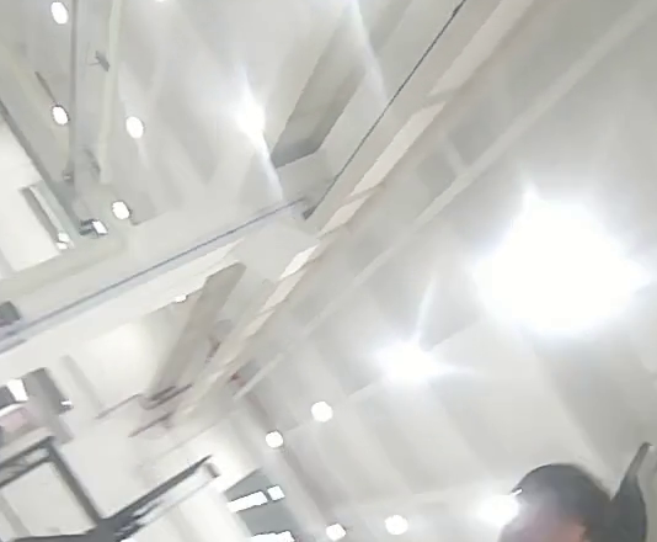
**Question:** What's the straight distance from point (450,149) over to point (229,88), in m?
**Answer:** 2.370 meters

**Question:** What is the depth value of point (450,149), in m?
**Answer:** 6.214 meters

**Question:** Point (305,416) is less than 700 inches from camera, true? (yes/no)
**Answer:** Yes

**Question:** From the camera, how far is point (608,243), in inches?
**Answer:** 202.5 inches

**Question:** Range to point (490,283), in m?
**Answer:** 6.136 meters

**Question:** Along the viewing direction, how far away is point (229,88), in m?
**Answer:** 6.649 meters

